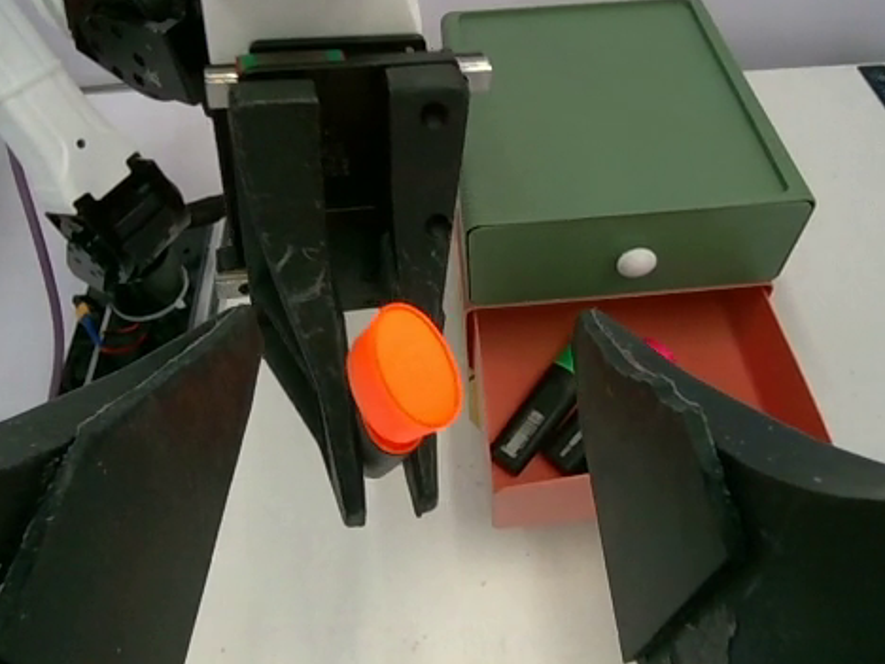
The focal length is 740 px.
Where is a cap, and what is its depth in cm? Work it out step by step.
Pixel: (403, 377)
Edge pixels: (380, 308), (424, 437)
Size in pixels = √((424 − 380)² + (437 − 308)²) = 136 px
Actual size ≈ 2.7 cm
Distance from the camera = focal length × actual size / size in pixels = 740 × 2.7 / 136 = 14.7 cm
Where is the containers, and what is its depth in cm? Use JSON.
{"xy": [617, 135], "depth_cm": 42.8}
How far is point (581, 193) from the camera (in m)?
0.397
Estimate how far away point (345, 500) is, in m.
0.203
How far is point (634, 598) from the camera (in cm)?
10.3
